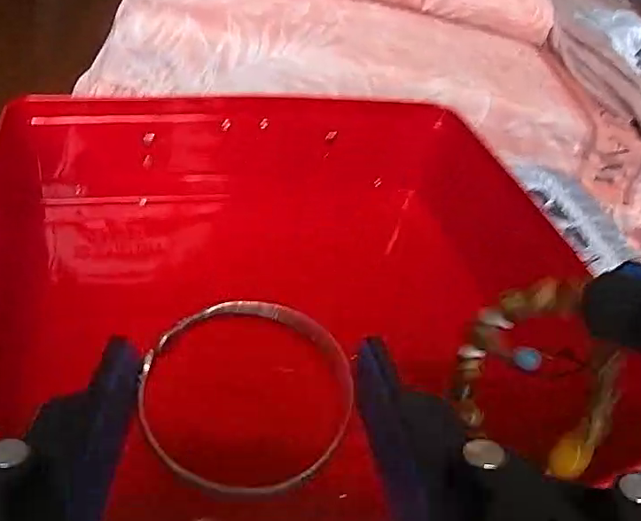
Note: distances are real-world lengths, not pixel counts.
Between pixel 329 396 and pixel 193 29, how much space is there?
56.2 centimetres

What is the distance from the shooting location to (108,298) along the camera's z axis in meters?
0.240

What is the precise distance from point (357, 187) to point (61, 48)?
1.466 m

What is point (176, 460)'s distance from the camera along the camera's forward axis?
0.192 meters

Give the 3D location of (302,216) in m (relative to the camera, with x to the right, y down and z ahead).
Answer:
(-0.010, -0.025, 0.314)

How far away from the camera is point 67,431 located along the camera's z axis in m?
0.083

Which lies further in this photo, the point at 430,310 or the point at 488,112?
the point at 488,112

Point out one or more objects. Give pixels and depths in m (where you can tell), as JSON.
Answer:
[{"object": "empty red box", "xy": [156, 206], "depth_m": 0.291}, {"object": "silver bangle", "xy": [245, 400]}, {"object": "bracelet", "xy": [535, 374]}]

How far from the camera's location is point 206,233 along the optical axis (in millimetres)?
286

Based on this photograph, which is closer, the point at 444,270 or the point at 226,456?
the point at 226,456

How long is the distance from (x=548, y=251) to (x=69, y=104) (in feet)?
0.793

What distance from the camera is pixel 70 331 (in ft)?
0.729

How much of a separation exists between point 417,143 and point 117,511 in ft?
0.841

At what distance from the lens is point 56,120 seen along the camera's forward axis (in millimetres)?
240

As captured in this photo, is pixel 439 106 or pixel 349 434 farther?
pixel 439 106

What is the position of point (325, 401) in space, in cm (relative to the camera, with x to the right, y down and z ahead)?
(0.3, 6.1, 22.9)

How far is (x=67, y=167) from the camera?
26.1cm

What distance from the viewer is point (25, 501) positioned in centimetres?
6.7
